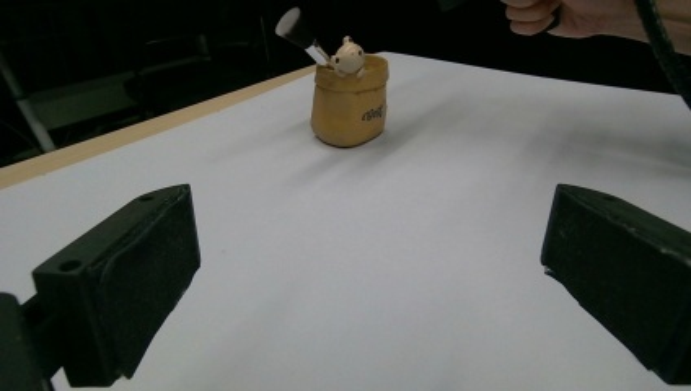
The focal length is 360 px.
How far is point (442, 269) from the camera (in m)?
0.24
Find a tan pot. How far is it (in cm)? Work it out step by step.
Position in the image: (349, 105)
Opposite edges: (314, 98), (385, 101)
Size in the image = √((385 − 314)² + (101 − 98)²) = 71 px
Physical size ≈ 7.4 cm
Depth = focal length × physical size ÷ size in the image = 360 × 7.4 ÷ 71 = 37.5 cm
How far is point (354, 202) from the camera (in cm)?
29.8
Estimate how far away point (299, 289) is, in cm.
22.4
